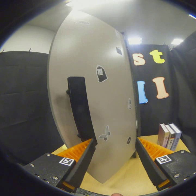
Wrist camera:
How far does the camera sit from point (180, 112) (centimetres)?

71.0 centimetres

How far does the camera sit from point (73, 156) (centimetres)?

8.7 centimetres

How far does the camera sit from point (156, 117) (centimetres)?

85.4 centimetres

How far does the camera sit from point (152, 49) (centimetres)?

87.2 centimetres

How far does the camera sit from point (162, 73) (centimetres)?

83.7 centimetres

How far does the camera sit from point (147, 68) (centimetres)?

89.8 centimetres

